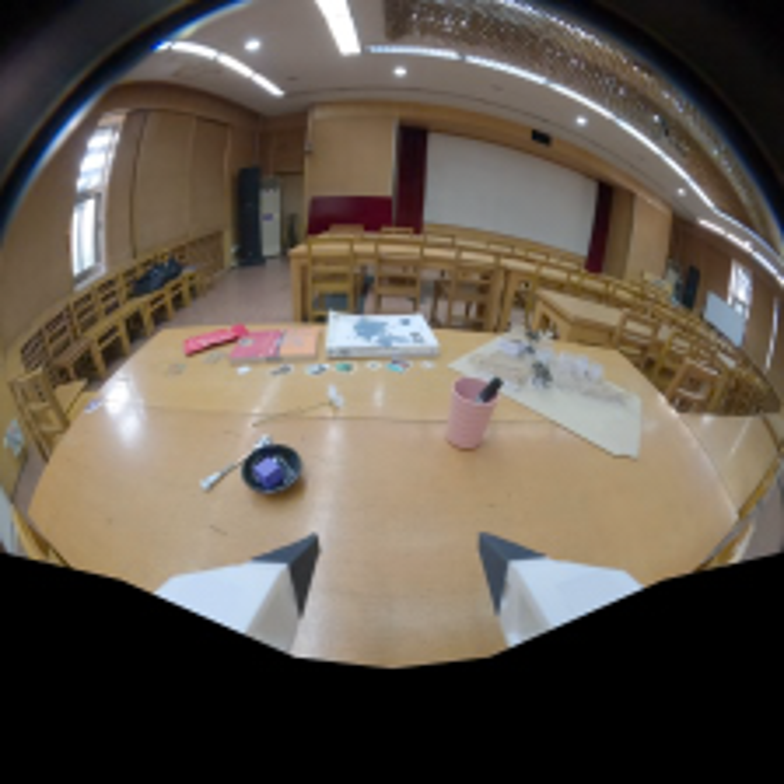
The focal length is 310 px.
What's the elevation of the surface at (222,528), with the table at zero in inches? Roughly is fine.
It's 0 inches up.
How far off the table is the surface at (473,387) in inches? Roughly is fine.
It's 3 inches up.
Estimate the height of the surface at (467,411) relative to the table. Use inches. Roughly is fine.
It's 3 inches up.
